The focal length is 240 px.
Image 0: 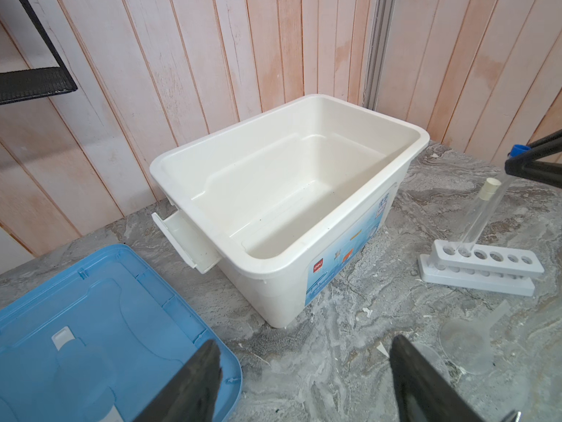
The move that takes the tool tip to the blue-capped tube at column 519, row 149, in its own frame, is 239 mm right, 24 mm up and 202 mm forward.
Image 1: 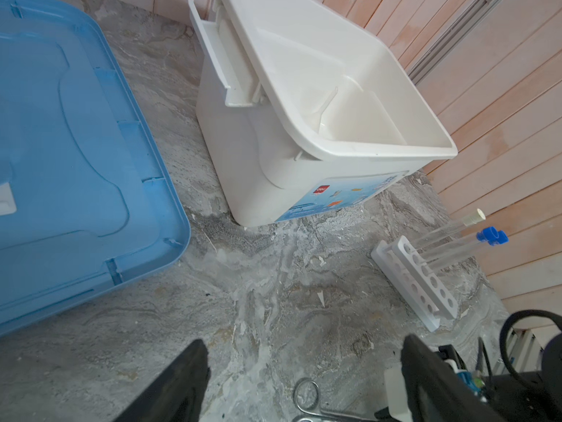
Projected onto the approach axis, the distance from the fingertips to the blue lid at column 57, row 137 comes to 180 mm.
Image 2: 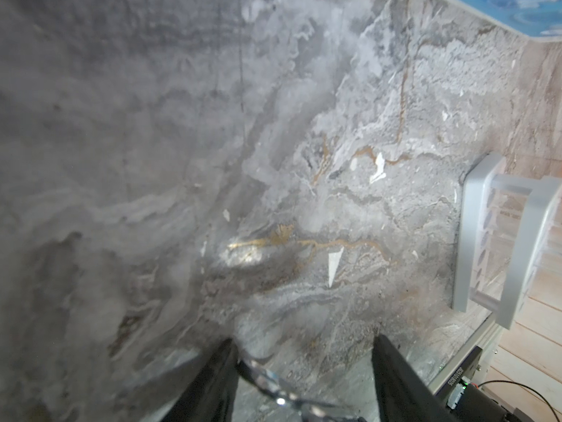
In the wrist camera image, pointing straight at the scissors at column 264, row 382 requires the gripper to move down.
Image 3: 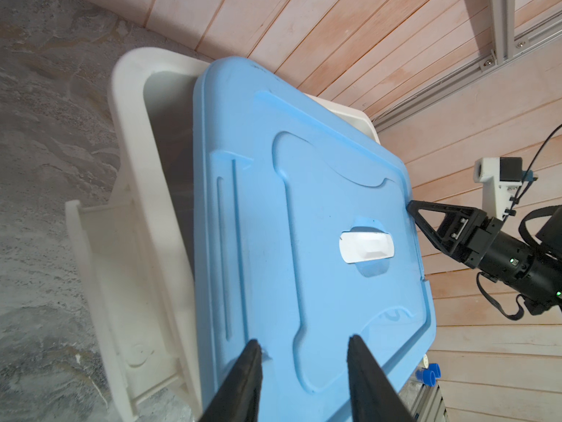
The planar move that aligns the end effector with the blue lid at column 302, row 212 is 1 mm right and 7 mm up.
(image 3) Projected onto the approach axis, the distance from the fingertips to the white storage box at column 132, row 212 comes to 50 mm.
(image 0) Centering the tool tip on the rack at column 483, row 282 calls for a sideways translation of 268 mm right.
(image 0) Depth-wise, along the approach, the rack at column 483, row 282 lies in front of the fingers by 213 mm.
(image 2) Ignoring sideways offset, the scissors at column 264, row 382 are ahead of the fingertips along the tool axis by 7 mm.
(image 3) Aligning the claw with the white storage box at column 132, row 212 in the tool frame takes 85 mm left and 32 mm up.
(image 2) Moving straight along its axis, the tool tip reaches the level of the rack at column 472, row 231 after 113 mm.
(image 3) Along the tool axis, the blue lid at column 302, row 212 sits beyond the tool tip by 96 mm.
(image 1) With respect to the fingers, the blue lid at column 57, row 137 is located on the left.
